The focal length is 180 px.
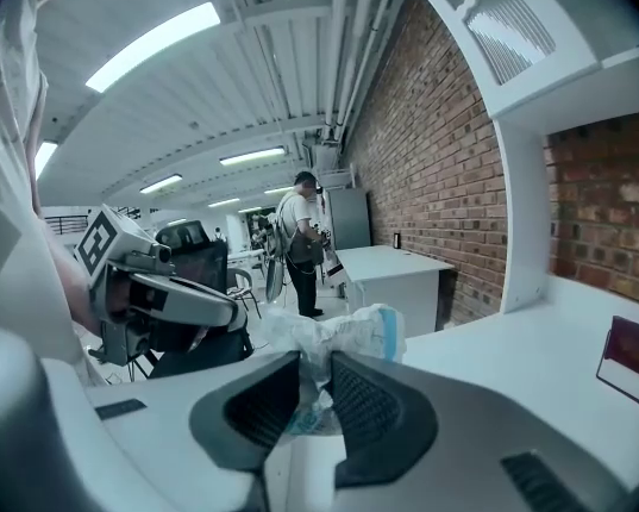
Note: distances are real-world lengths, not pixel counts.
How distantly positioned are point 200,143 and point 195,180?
1473 mm

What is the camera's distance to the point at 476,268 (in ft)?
2.451

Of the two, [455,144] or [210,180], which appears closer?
[455,144]

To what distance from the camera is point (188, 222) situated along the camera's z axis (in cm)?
94.3

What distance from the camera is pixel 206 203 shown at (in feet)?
12.575

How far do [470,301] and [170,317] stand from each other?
117.8cm

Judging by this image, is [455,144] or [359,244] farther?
[359,244]

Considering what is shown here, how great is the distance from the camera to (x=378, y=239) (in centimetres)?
219.7

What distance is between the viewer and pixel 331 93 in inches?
66.09

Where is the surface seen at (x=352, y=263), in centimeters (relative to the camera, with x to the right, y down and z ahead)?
(24.3, 5.6, 129.8)

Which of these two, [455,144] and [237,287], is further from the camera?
[237,287]

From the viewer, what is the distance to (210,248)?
0.979 meters

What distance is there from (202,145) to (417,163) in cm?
334.0

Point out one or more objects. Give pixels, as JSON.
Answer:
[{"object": "standing person", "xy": [302, 239]}]

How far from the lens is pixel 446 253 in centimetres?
98.6

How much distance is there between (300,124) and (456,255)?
2955 mm

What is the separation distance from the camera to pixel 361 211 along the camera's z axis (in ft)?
7.680

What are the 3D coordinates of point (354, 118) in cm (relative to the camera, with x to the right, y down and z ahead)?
(52.3, -203.9, 228.7)
